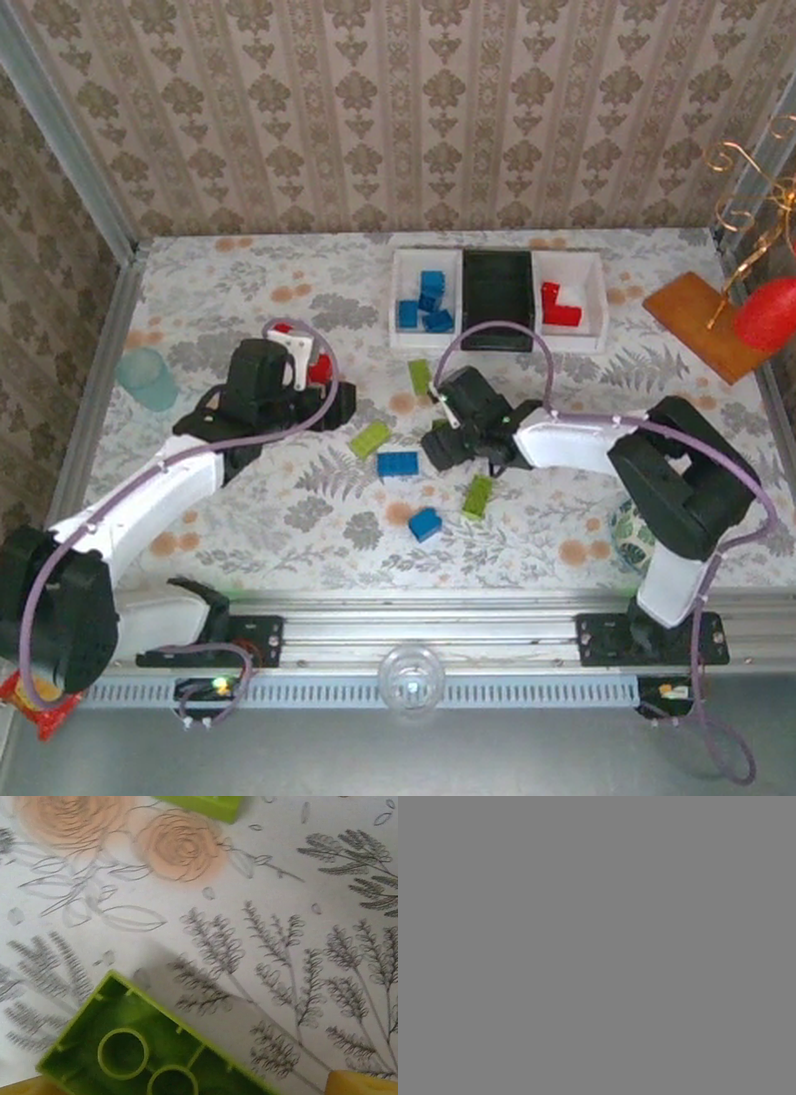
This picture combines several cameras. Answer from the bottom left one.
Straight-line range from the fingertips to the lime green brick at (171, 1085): 0.3 inches.
